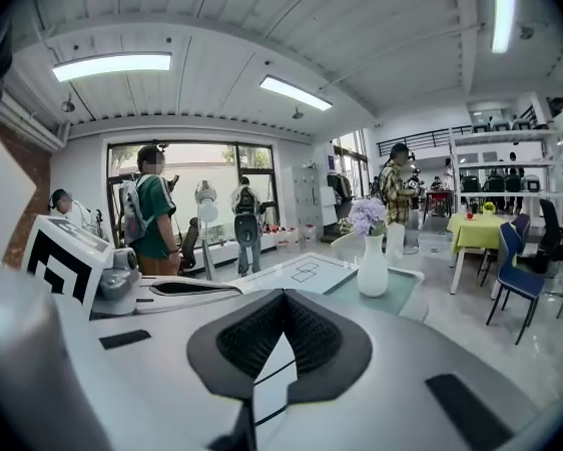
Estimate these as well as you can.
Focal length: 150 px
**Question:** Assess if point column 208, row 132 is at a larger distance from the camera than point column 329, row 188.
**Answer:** Nope.

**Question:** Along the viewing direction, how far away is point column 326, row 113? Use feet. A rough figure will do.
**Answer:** ~9 feet.

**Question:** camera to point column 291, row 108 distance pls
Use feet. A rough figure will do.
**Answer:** ~8 feet.

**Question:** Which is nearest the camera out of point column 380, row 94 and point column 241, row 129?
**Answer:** Point column 380, row 94.

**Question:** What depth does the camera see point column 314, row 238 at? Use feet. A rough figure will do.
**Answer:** ~11 feet.

